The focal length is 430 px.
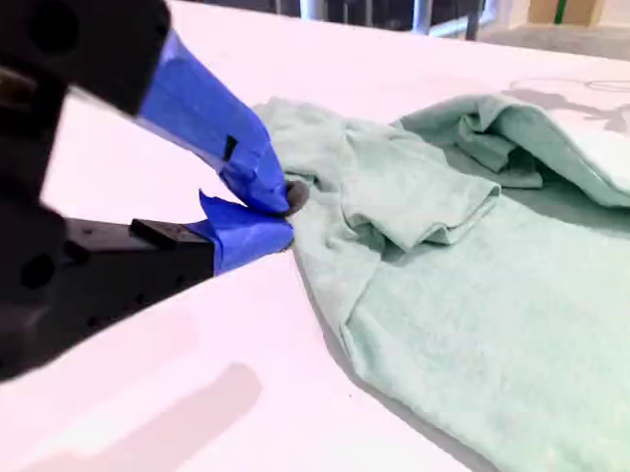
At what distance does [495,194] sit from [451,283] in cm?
8.2

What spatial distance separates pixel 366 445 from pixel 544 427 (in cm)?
5.5

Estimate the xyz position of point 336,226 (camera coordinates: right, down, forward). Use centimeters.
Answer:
(1.1, -0.5, 21.8)

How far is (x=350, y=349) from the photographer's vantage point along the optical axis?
158mm

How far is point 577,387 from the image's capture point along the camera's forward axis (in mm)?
143

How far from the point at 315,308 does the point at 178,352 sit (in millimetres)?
54

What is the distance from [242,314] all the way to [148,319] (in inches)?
1.46

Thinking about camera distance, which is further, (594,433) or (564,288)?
(564,288)

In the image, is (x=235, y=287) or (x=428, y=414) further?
(x=235, y=287)

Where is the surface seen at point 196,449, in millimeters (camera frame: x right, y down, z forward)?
(-35, 70, 133)

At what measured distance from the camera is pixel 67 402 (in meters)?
0.149

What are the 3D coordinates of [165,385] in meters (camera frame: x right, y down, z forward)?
(-0.050, 0.056, 0.153)

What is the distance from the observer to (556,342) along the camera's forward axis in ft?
0.521

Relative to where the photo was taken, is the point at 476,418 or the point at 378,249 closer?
the point at 476,418

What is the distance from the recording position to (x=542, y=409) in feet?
0.453

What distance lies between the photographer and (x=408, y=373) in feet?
0.494

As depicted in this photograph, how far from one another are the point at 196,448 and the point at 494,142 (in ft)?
0.762

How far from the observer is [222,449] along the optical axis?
0.435 ft

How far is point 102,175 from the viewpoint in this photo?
28.6cm

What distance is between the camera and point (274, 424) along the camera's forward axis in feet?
0.453

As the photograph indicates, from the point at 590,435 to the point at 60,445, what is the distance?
158mm
